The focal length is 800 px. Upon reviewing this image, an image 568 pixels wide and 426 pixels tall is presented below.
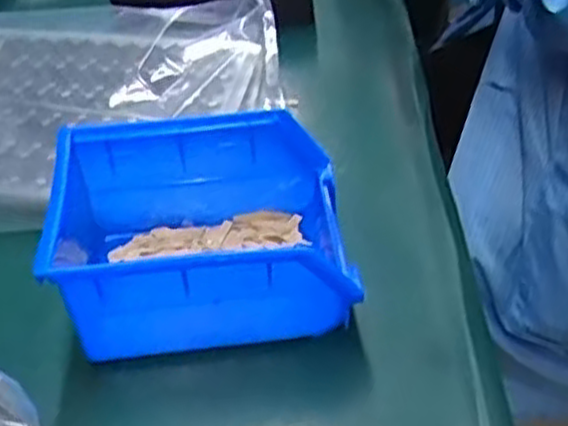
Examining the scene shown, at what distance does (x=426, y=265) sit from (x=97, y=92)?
255 mm

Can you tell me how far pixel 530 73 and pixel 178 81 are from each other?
1.083ft

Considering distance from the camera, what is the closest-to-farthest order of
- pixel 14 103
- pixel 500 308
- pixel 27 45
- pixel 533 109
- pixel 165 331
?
pixel 165 331
pixel 14 103
pixel 27 45
pixel 533 109
pixel 500 308

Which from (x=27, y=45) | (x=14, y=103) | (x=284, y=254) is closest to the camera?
(x=284, y=254)

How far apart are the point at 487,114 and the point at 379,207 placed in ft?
1.09

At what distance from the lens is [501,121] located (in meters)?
0.74

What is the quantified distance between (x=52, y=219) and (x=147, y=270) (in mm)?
52

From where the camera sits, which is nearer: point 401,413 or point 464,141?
point 401,413

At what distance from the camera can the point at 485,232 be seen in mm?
752

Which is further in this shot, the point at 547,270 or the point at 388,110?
the point at 547,270

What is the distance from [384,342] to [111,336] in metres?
0.13

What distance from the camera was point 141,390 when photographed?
38.0cm

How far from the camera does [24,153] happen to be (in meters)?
0.48

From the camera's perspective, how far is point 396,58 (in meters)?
0.58

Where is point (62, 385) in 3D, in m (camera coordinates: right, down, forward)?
(-0.103, 0.080, 0.376)

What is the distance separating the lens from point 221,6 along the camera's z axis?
0.59 metres

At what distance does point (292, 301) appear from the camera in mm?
366

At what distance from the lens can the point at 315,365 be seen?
38.4cm

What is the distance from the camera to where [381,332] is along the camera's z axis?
39.5 cm

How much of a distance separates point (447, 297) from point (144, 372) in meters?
0.15

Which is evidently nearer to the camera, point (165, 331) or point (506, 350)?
point (165, 331)

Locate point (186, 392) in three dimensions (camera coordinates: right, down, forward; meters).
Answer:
(-0.046, 0.085, 0.379)

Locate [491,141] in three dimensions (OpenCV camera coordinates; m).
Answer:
(0.193, -0.067, 0.740)
